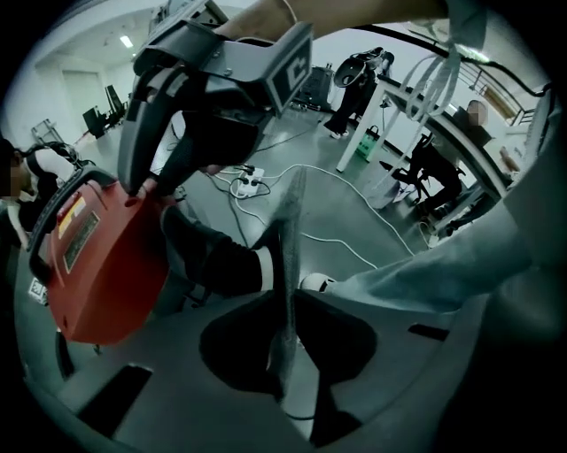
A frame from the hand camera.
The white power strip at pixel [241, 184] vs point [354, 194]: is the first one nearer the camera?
Yes
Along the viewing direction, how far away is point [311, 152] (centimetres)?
114.4 cm
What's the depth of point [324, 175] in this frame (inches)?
38.1 in
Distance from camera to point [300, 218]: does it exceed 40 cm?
Yes
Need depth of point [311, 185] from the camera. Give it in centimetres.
87.2 cm
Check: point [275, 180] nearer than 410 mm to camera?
No
